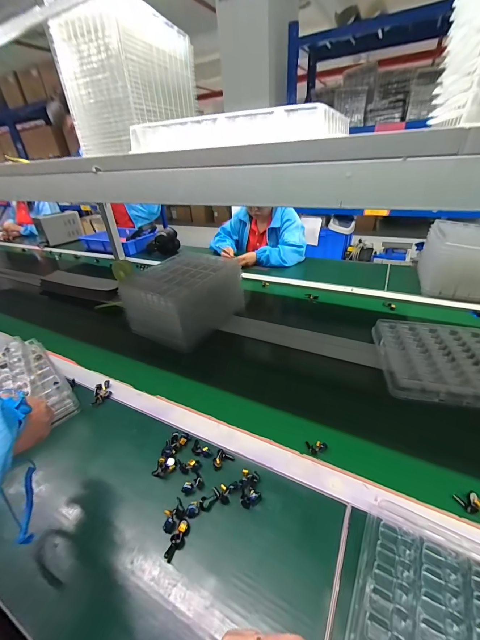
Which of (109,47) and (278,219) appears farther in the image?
(278,219)

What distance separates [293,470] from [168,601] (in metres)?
0.233

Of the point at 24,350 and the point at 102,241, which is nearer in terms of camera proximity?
the point at 24,350

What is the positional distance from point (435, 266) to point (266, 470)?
0.852m

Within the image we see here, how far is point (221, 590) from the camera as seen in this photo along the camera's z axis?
0.343 m

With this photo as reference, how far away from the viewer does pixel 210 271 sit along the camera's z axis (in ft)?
2.700

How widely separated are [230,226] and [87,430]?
113.7 cm

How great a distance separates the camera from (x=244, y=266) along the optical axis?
4.085 feet

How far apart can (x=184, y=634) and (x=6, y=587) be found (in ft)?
0.810

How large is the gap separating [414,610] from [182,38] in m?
1.258

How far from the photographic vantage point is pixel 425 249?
1.022 meters

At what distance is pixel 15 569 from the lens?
1.221 ft

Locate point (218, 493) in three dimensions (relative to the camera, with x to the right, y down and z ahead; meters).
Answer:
(-0.034, 0.273, 0.433)

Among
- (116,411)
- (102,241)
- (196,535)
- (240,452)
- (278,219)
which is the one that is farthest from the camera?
(102,241)

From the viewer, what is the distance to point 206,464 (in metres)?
0.474

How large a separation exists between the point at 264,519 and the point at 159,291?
564mm

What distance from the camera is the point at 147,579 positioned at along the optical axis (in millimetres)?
350

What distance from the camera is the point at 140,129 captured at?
1.169 ft

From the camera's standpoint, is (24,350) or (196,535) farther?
(24,350)

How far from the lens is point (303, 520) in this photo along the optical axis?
0.397 metres

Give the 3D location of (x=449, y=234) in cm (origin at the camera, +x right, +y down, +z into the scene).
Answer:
(67.5, -27.7, 88.7)

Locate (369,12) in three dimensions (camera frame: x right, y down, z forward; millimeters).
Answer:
(855, -2031, 1820)

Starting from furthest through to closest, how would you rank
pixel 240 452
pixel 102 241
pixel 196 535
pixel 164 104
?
pixel 102 241 → pixel 164 104 → pixel 240 452 → pixel 196 535
